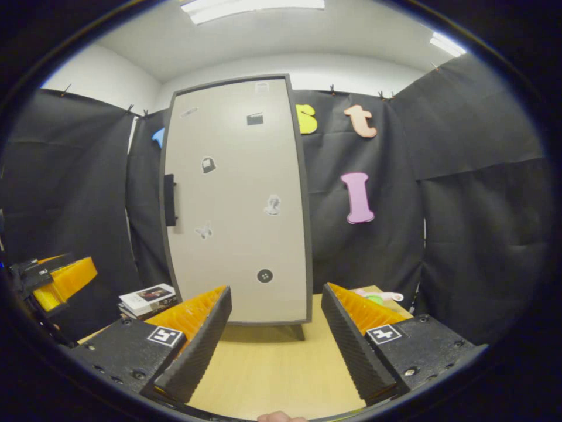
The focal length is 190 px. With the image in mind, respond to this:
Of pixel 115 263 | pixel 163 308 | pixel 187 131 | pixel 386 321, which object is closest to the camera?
pixel 386 321

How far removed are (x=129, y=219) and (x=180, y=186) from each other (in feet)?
2.793

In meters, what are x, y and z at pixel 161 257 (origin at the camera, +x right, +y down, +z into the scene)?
(-0.704, 0.310, 0.917)

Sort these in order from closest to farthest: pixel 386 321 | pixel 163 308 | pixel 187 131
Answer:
pixel 386 321 → pixel 187 131 → pixel 163 308

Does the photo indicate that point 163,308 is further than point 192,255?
Yes

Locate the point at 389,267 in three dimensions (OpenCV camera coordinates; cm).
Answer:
(67.6, 38.9, 97.7)

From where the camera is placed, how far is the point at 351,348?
69 mm

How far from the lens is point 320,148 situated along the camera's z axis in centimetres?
102.6

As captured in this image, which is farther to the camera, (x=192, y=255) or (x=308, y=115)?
(x=308, y=115)

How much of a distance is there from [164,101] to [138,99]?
280mm

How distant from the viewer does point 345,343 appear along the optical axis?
0.079 metres

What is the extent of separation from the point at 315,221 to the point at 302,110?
0.771 meters

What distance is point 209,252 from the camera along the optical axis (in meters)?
0.451

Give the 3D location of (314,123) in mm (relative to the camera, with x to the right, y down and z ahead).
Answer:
(209, -599, 1013)

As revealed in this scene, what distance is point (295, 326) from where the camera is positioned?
62.5 centimetres

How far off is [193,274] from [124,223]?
2.709 feet

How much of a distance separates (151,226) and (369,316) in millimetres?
1172

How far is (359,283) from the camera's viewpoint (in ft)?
3.294

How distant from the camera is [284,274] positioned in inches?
17.72

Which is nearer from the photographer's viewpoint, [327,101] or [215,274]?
[215,274]

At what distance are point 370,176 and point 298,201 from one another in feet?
2.411

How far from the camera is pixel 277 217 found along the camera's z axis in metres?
0.450

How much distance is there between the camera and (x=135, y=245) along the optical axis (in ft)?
3.048
